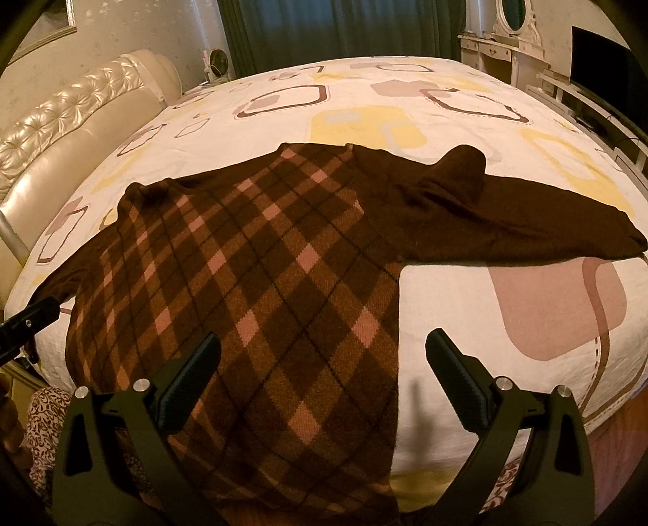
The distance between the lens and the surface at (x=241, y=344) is 6.2 in.
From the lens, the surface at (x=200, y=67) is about 62.9 in away.
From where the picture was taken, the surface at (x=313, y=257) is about 7.7 in away.
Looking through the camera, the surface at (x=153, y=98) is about 39.8 in away.
